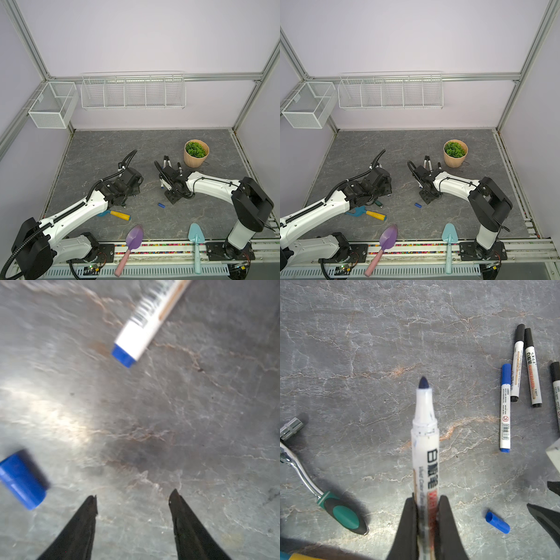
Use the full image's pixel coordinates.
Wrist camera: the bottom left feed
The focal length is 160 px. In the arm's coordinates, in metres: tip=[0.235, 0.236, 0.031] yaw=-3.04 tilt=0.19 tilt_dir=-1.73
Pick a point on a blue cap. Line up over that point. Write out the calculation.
Blue cap: at (20, 480)
Spot straight below the gripper: (131, 480)
Offset right in the image ≈ -0.071 m
Offset up in the image ≈ 0.008 m
Image right, in the arm's axes = (cos(yaw), sin(yaw)) = (cos(-3.04), sin(-3.04)) = (-0.995, -0.101)
Image up, in the arm's axes = (-sin(yaw), cos(yaw)) = (0.101, -0.995)
Move = offset right × image right + offset up × image up = -0.071 × (-0.995, -0.101) + 0.008 × (0.101, -0.995) = (0.071, -0.001) m
Goal = tip + move = (0.235, 0.236) + (0.071, -0.001) = (0.306, 0.235) m
Distance to move = √(0.071² + (-0.001)²) = 0.071 m
Lined up before the move (within 0.02 m)? 0.071 ≥ 0.02, so no
